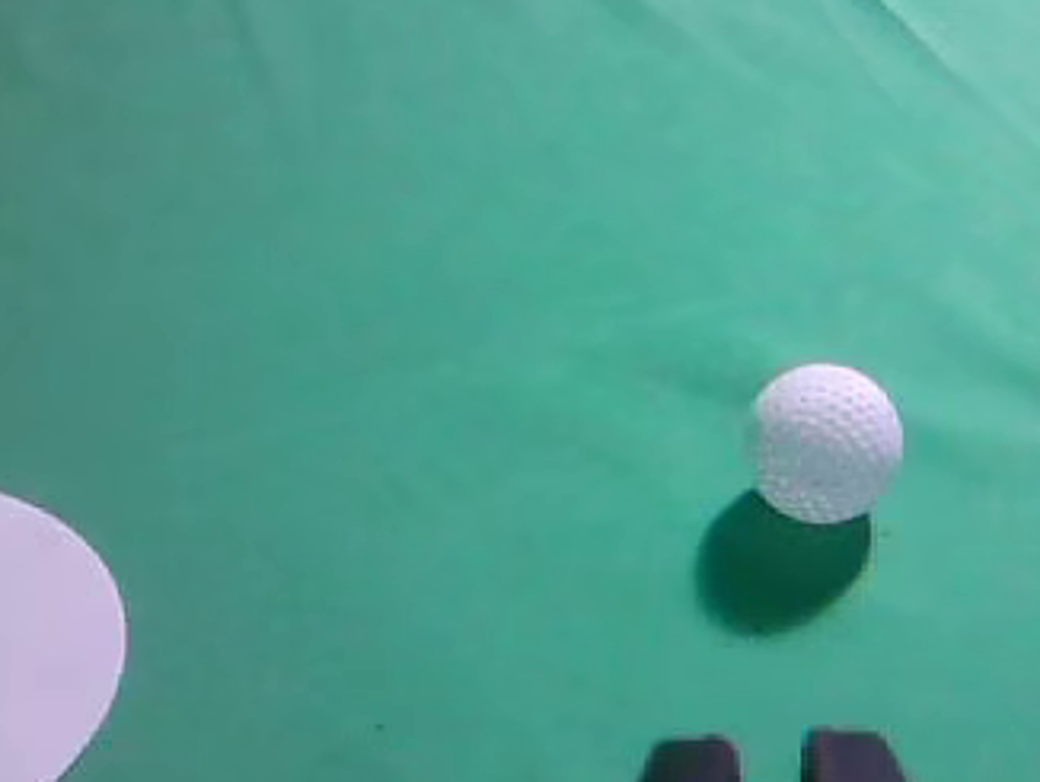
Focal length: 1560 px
1. Determine whether the white dimpled ball at pixel <831, 438> is narrower than 2.9 inches.
Yes
2. How much distance separates the camera from the white dimpled ball at pixel <831, 438> (inches)? A rough figure will do. Digits only.
14
